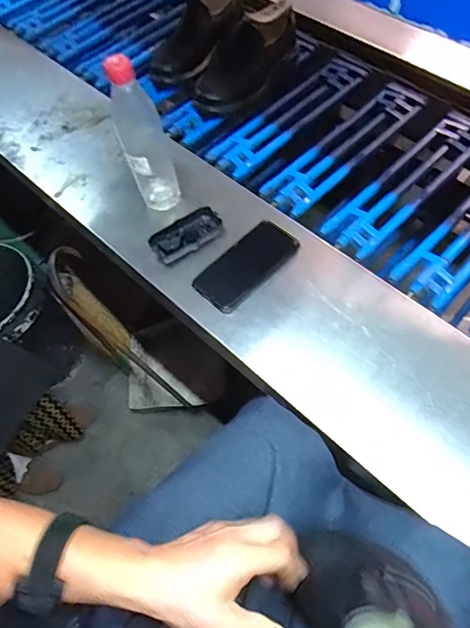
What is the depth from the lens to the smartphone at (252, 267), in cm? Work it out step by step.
Opposite edges: (207, 300), (285, 230)
Physical size across the view ≈ 15.3 cm
Size in the image = √((285 − 207)² + (300 − 230)²) = 105 px
Focal length ≈ 440 px
Distance = focal length × physical size ÷ size in the image = 440 × 15.3 ÷ 105 = 64.1 cm
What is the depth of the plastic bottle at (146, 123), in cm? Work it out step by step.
Opposite edges: (114, 54), (166, 211)
Physical size across the view ≈ 23.5 cm
Size in the image = √((166 − 114)² + (211 − 54)²) = 165 px
Distance = focal length × physical size ÷ size in the image = 440 × 23.5 ÷ 165 = 62.7 cm
